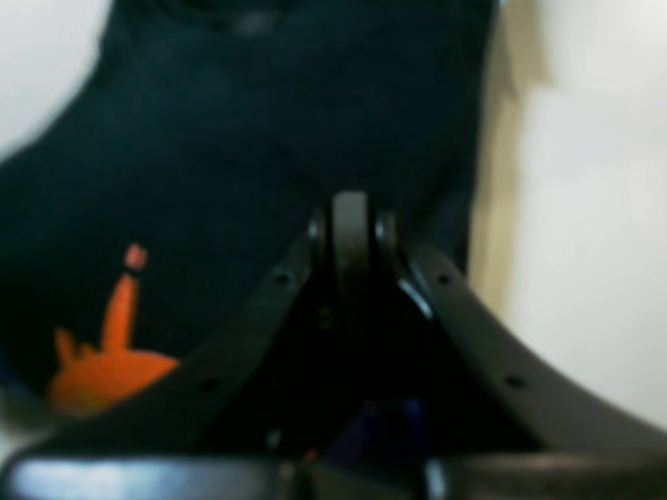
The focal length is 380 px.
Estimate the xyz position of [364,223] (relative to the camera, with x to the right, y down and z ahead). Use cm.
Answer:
(0.8, -0.7, 10.0)

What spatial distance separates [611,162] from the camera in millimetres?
133

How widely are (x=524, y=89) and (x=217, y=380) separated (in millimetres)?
164

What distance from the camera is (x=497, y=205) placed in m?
0.140

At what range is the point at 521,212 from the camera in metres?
0.137

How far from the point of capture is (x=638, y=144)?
0.432 feet

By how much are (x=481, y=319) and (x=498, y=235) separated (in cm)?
7.8

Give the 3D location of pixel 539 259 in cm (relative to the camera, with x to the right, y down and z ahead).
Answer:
(7.3, 0.3, 12.9)

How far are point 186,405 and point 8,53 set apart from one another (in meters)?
0.356

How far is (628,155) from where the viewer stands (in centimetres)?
13.2

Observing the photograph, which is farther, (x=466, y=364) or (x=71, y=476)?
(x=466, y=364)

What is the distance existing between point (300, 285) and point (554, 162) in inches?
4.57

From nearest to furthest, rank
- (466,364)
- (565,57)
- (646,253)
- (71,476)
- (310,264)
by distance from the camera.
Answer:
(71,476)
(466,364)
(310,264)
(646,253)
(565,57)

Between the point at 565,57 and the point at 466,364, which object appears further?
the point at 565,57

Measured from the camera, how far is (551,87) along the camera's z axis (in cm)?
15.2

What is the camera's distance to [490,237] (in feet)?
0.449

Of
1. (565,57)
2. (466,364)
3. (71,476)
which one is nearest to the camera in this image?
(71,476)

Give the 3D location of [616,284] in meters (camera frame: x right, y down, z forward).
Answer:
(0.095, 0.012, 0.120)

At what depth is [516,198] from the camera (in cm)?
13.9

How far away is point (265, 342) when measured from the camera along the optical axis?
0.220ft

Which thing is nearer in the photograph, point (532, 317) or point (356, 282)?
point (356, 282)

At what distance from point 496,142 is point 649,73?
0.066m

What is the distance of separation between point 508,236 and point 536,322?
32 millimetres
